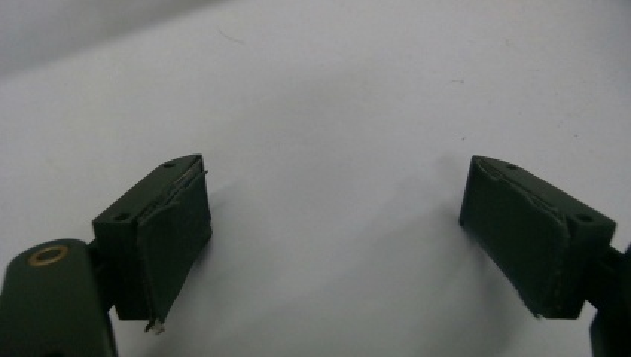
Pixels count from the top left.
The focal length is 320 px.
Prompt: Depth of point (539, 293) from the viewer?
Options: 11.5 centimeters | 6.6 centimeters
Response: 6.6 centimeters

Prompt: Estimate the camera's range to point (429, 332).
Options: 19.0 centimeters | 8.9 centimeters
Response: 8.9 centimeters

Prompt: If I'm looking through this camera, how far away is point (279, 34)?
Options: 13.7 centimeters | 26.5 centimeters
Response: 13.7 centimeters

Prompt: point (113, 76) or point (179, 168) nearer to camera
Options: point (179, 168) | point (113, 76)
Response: point (179, 168)

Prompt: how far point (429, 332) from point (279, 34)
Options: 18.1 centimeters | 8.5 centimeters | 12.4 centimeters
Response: 12.4 centimeters

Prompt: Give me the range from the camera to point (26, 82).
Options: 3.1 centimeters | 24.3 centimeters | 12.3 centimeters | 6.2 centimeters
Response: 12.3 centimeters

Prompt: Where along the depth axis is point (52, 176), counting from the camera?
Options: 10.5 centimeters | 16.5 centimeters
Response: 10.5 centimeters

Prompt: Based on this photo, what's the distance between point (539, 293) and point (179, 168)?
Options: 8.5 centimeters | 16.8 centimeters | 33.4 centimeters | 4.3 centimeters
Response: 8.5 centimeters

